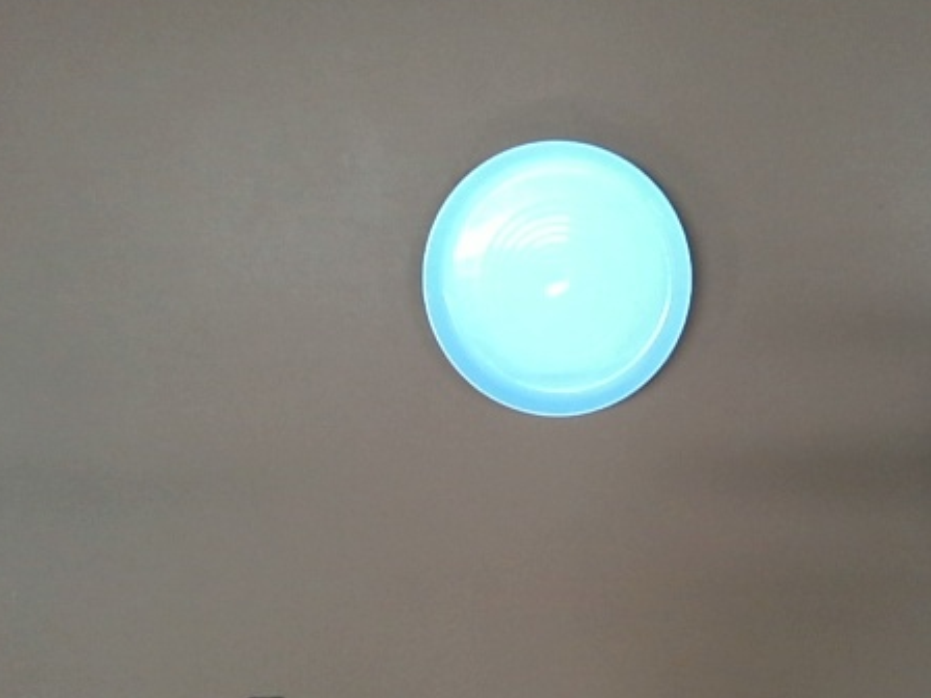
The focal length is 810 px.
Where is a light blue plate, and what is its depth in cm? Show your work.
Position in the image: (557, 277)
Edges: (557, 142), (557, 416)
Size in pixels = 416 − 142 = 274 px
Real size ≈ 18.7 cm
Distance from the camera = focal length × real size ÷ size in pixels = 810 × 18.7 ÷ 274 = 55.3 cm
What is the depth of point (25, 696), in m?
0.693
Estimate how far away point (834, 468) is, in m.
0.578
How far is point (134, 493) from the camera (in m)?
0.640
